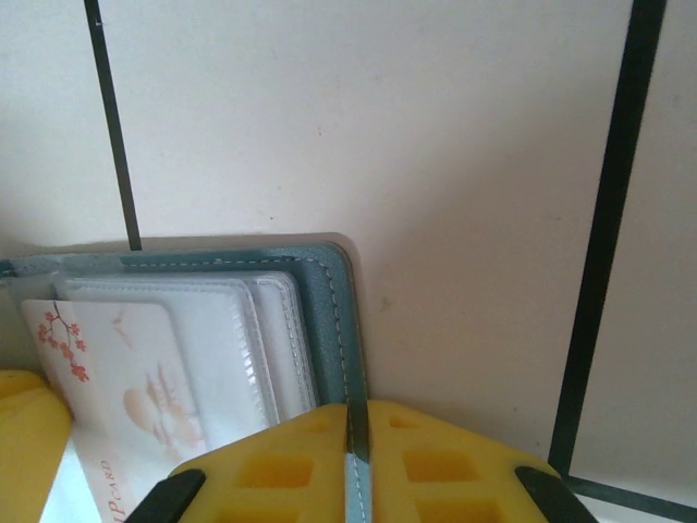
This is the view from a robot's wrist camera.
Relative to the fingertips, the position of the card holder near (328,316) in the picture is higher.
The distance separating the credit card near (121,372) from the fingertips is 2.4 inches.
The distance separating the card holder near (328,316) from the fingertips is 1.0 inches.
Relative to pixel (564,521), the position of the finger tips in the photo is higher.
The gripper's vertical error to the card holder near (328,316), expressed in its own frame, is 0.9 inches up.
